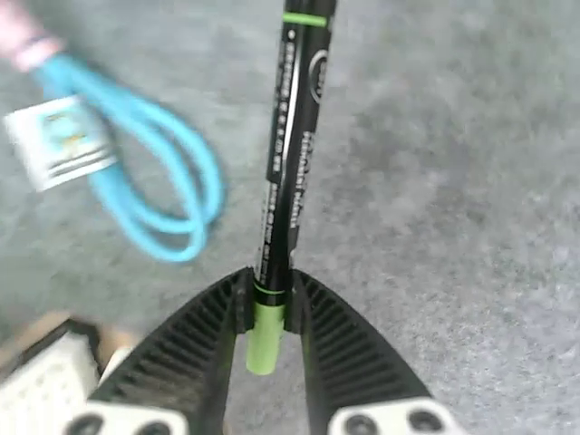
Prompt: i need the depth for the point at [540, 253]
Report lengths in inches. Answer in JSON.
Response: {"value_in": 8.1}

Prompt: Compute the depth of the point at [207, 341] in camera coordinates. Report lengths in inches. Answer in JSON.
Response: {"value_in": 3.8}

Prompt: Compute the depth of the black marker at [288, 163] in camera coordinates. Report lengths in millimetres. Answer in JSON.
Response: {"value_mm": 104}

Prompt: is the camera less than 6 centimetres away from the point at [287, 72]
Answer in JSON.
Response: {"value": false}

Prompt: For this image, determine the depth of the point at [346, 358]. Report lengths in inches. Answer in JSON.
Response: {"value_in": 3.7}

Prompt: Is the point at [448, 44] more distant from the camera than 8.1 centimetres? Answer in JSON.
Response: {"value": true}

